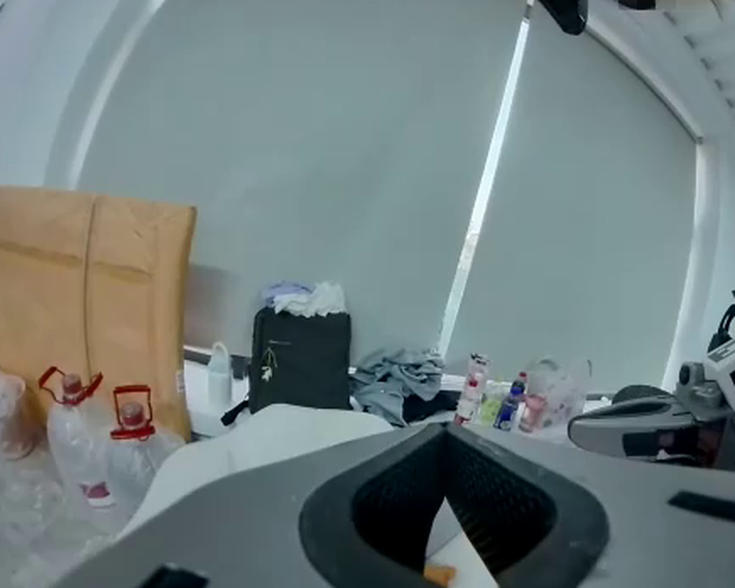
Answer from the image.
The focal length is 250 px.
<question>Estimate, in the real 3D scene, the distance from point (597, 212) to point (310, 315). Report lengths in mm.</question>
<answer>1370 mm</answer>
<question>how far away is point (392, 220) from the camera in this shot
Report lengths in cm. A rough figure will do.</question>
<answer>Approximately 93 cm.</answer>
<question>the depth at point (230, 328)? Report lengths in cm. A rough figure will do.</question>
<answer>It's about 95 cm away.</answer>
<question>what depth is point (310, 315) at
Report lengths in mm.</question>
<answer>Estimated at 865 mm.</answer>
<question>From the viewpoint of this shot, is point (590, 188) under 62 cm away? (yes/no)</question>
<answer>No</answer>
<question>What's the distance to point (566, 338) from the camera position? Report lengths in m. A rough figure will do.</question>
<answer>It's roughly 0.99 m from the lens.</answer>
